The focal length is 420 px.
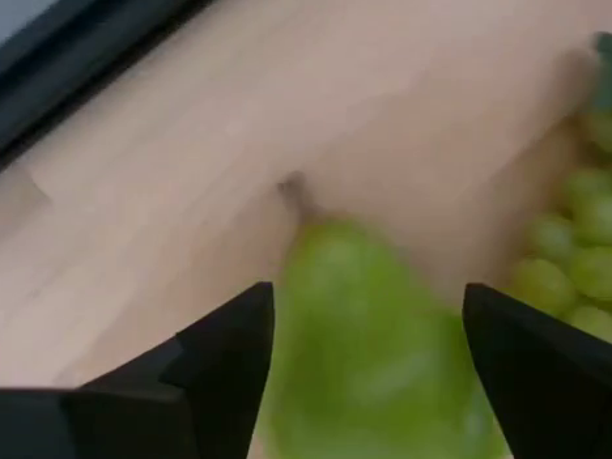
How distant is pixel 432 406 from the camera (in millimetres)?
118

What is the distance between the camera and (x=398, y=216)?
0.155m

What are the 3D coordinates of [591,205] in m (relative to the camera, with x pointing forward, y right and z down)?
(0.130, 0.092, -0.008)

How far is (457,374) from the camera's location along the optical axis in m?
0.120

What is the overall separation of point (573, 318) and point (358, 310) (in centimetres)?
6.7

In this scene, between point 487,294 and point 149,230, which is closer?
point 487,294

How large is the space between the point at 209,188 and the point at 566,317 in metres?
0.125

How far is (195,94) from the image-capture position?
0.482 feet

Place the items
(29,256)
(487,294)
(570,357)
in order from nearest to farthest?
1. (570,357)
2. (487,294)
3. (29,256)

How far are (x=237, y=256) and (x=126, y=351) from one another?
0.051 meters

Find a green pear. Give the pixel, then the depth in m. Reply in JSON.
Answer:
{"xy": [364, 348], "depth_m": 0.125}

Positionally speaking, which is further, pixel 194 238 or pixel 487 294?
pixel 194 238

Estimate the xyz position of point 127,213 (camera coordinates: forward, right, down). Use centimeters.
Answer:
(14.8, -6.1, -0.5)

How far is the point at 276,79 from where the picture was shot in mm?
148

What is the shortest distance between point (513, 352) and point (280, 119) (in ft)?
0.346

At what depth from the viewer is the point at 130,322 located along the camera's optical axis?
0.151m

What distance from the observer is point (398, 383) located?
120 mm

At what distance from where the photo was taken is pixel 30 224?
14.7cm
